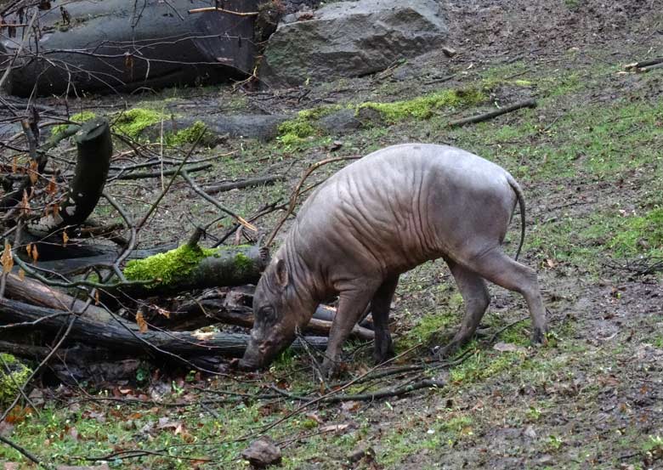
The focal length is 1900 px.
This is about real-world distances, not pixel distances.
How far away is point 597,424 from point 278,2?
69.4ft

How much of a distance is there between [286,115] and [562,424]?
16519mm

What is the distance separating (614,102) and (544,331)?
1000cm

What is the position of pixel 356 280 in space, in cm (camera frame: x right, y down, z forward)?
(17, 31, 1295)

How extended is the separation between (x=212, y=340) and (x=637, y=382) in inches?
186

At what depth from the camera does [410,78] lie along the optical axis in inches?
1076

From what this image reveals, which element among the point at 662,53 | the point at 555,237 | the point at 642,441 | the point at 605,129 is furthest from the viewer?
the point at 662,53

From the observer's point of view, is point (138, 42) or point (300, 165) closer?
point (300, 165)

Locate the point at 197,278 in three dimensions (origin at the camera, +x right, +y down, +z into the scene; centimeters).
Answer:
(-101, 33, 1432)

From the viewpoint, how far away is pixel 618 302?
12.9 metres

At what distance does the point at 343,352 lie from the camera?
14.3 m

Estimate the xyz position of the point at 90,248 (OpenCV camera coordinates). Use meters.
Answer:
(-1.99, 0.11, 15.73)

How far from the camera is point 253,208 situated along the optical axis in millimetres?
20500

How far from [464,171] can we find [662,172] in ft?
18.8

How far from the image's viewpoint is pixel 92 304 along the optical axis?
13.6 meters

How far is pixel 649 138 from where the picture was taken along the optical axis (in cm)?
1928

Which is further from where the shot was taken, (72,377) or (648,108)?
(648,108)

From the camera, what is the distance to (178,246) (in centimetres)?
1611

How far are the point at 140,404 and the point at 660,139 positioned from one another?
8058mm

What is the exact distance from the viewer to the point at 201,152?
80.5ft

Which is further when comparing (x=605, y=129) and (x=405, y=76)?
(x=405, y=76)

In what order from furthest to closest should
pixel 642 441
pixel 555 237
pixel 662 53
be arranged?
pixel 662 53 → pixel 555 237 → pixel 642 441

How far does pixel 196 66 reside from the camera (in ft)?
94.8
